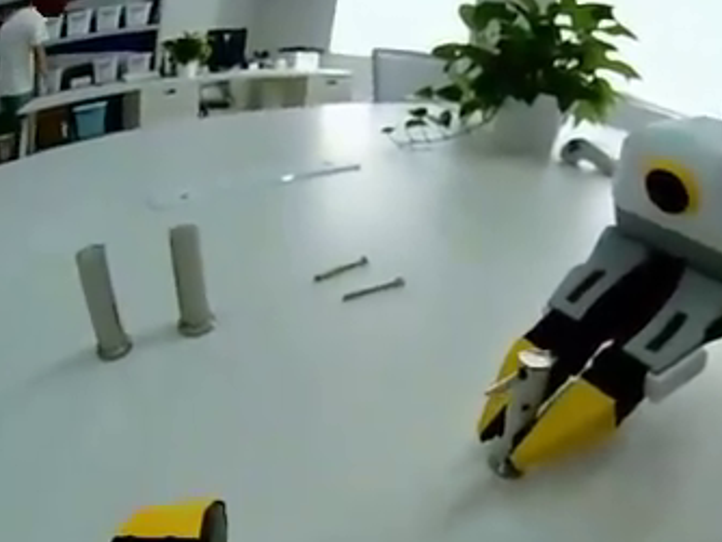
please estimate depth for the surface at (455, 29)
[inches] 117.3 in.
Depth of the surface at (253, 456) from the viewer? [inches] 7.7 in.
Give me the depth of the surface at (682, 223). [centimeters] 16.4 cm.
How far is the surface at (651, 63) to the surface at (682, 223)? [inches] 98.9 in.
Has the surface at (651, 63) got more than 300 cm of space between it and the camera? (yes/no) No.
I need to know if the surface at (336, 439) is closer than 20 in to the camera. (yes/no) Yes.
